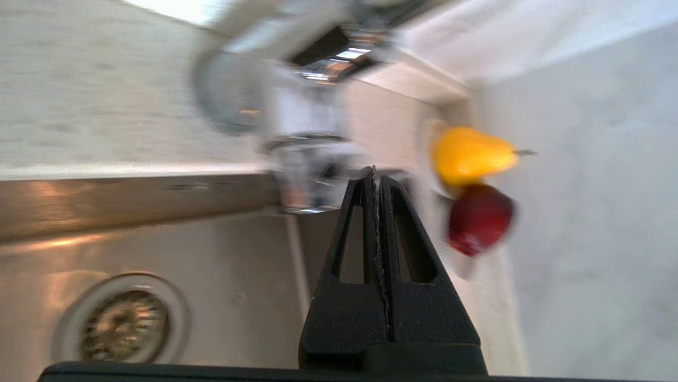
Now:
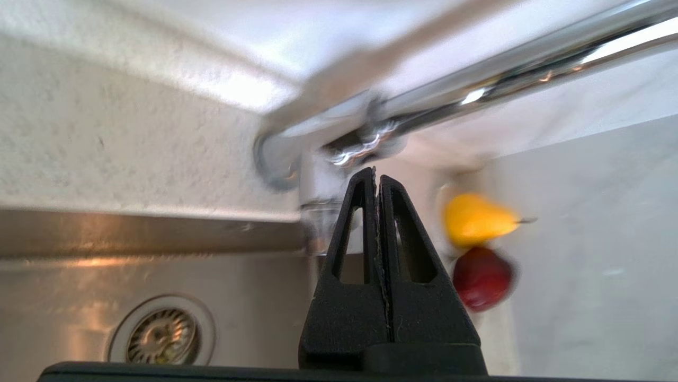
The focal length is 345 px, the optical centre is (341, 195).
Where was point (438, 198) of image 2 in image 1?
[426, 135]
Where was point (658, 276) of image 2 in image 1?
[666, 199]
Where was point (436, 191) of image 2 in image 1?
[424, 126]
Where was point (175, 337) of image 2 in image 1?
[140, 321]
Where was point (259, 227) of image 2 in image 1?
[218, 185]
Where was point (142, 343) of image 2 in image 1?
[101, 329]
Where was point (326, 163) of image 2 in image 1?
[293, 86]
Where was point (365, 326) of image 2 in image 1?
on the gripper
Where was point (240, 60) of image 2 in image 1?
out of view
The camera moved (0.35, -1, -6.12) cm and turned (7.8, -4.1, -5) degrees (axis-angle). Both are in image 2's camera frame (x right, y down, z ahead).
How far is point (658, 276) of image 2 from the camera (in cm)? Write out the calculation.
Match in image 1: (666, 199)
Lens distortion: small
Without the rotation = (666, 199) rotated by (-7.8, 4.1, 5) degrees = (719, 281)
Parallax in x = 719 - 658 = 61 px
Pixels from centre = 719 - 341 = 378 px
Depth = (focal length · move right - pixels from centre · move ahead) / parallax = (345 · 0.35 - 378 · (-6.12)) / 61 = (120.75 - (-2313.36)) / 61 = 2434.11 / 61 = 39.9 cm
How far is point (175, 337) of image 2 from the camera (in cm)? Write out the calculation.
Match in image 1: (140, 321)
Lens distortion: small
Without the rotation = (140, 321) rotated by (-7.8, 4.1, 5) degrees = (149, 353)
Parallax in x = 149 - 175 = -26 px
Pixels from centre = 149 - 341 = -192 px
Depth = (focal length · move right - pixels from centre · move ahead) / parallax = (345 · 0.35 - (-192) · (-6.12)) / (-26) = (120.75 - 1175.04) / (-26) = -1054.29 / (-26) = 40.5 cm
